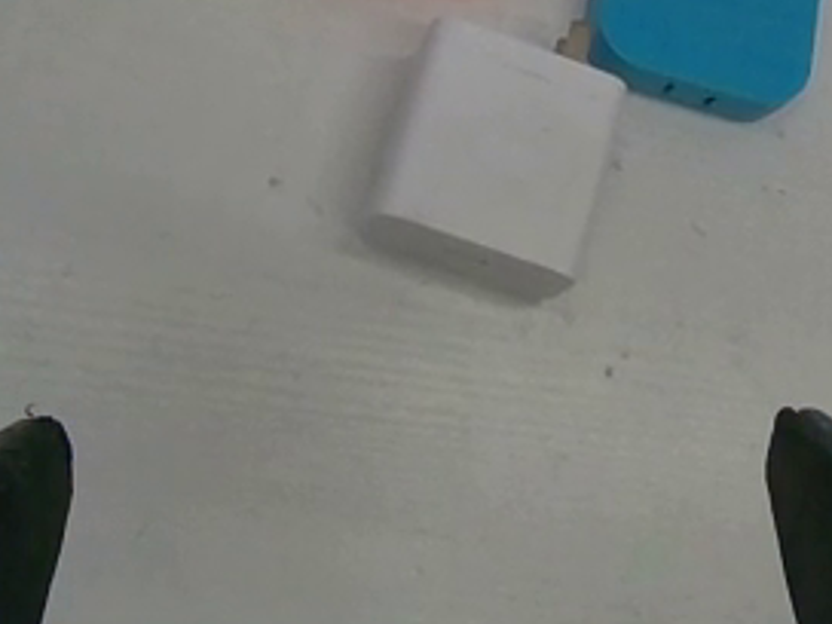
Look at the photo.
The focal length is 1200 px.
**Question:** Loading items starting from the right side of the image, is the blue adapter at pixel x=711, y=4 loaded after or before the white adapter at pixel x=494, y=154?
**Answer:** Before.

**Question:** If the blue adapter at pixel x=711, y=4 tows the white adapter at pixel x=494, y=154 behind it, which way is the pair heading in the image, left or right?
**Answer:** Right.

